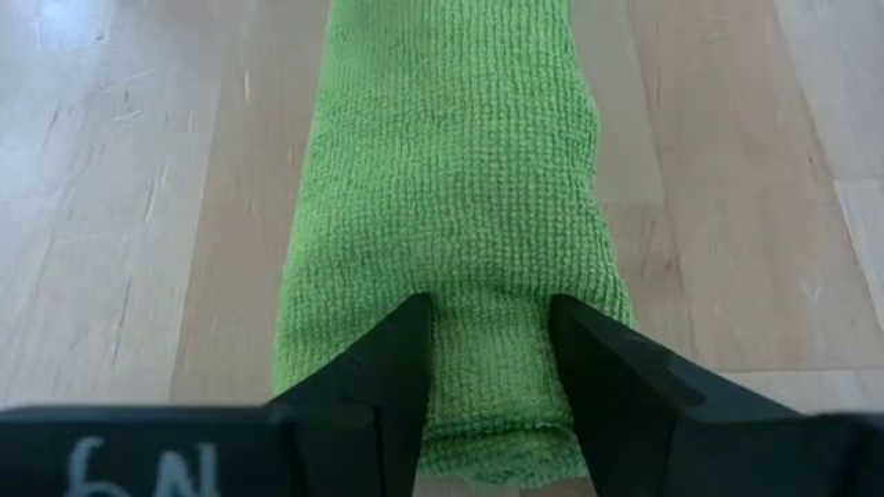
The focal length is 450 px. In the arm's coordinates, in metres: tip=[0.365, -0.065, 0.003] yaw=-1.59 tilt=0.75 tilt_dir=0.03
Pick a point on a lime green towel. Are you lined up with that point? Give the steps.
Lime green towel: pixel (449, 213)
Where the gripper would land if lowered vertically: (486, 325)
Gap right in the image ≈ -0.008 m
Gap up in the image ≈ 0.024 m
Image right, in the arm's axes = (cos(yaw), sin(yaw)) = (cos(-1.59), sin(-1.59)) = (-0.019, -1.000)
Image up, in the arm's axes = (-sin(yaw), cos(yaw)) = (1.000, -0.019)
Move = gap right * image right + gap up * image up = -0.008 * (-0.019, -1.000) + 0.024 * (1.000, -0.019) = (0.024, 0.008) m
Target = tip + move = (0.365, -0.065) + (0.024, 0.008) = (0.389, -0.057) m
Length of the move = sqrt(0.024^2 + 0.008^2) = 0.025 m
Lined up (within 0.02 m)? 0.025 >= 0.02, so no
